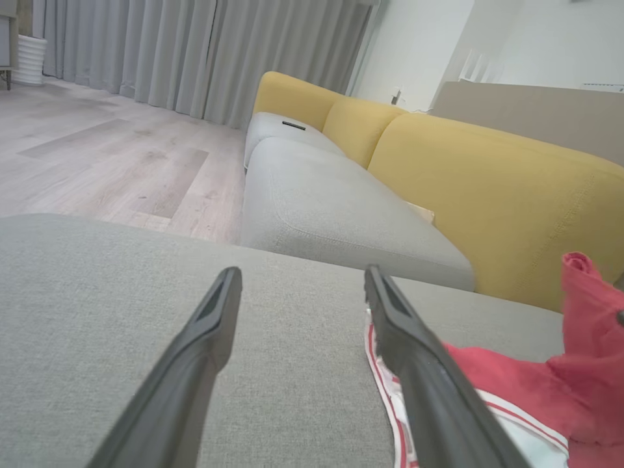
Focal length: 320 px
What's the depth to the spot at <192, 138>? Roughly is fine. 2.54 m
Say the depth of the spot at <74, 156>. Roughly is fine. 1.46 m
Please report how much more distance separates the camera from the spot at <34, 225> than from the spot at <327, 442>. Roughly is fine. 0.14 m
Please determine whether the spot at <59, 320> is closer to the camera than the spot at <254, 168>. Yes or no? yes
